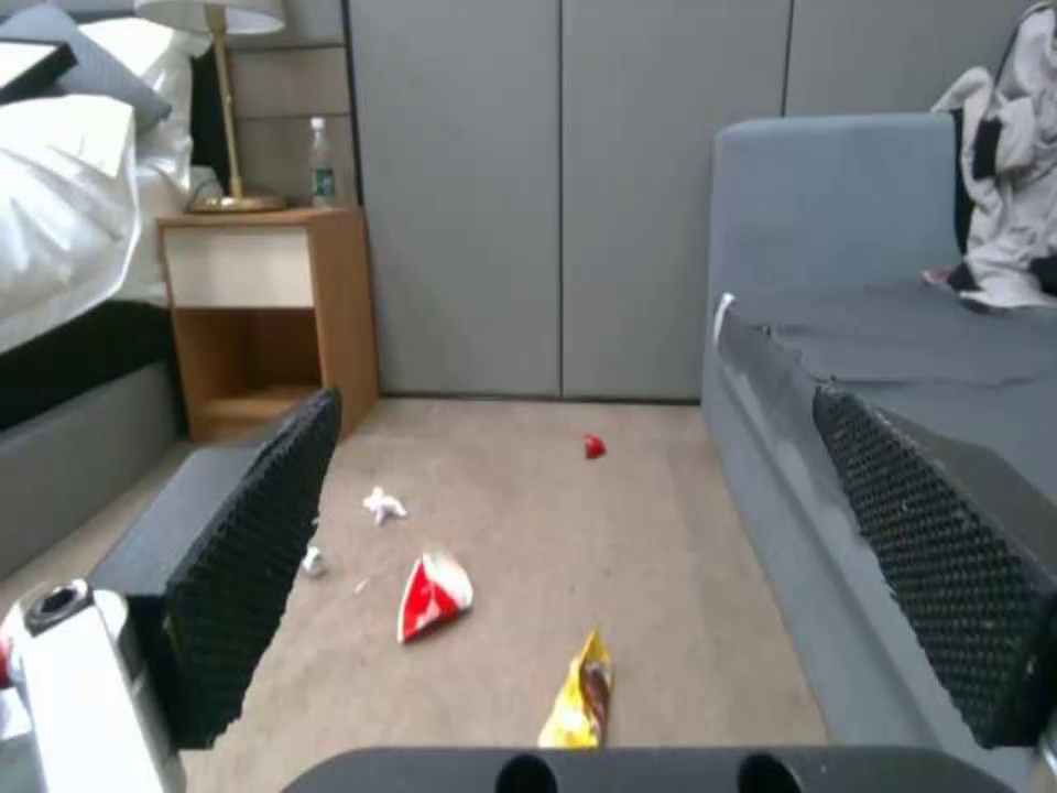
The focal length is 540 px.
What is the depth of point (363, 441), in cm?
130.9
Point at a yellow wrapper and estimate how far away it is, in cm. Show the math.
Location: (581, 695)
Edge pixels: (562, 685), (609, 705)
Apparent span = √((609 - 562)² + (705 - 685)²) = 51 px
Physical span ≈ 5.9 cm
Distance from the camera = focal length · physical span / apparent span = 540 · 5.9 / 51 = 62.5 cm
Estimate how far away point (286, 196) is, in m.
1.456
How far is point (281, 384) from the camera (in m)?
1.494
